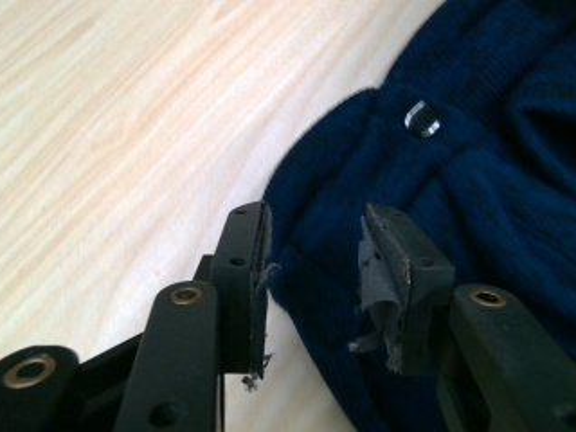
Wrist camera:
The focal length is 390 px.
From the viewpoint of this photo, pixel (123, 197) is 16.6 cm away.
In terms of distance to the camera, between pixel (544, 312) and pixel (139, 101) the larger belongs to pixel (139, 101).
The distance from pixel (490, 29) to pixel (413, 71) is 3.1 cm.
